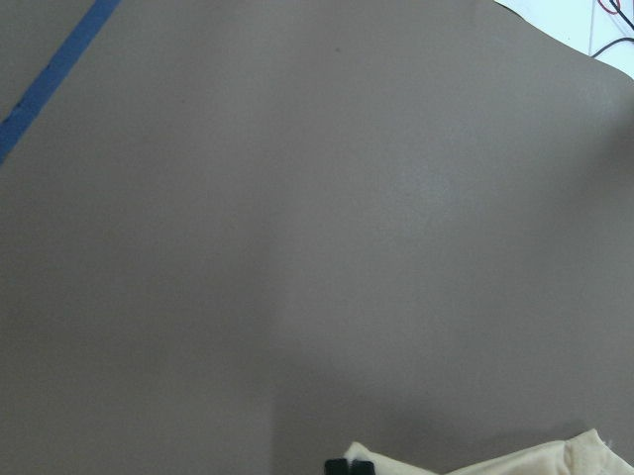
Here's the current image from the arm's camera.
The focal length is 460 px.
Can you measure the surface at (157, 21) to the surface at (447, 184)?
About 18.6 cm.

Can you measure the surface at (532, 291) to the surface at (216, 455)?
About 19.7 cm.

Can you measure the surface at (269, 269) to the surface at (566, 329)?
About 18.1 cm.

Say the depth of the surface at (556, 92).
The camera is 33.6 cm from the surface at (556, 92).

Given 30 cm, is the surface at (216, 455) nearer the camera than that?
yes

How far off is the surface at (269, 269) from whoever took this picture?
22.4 cm from the camera.

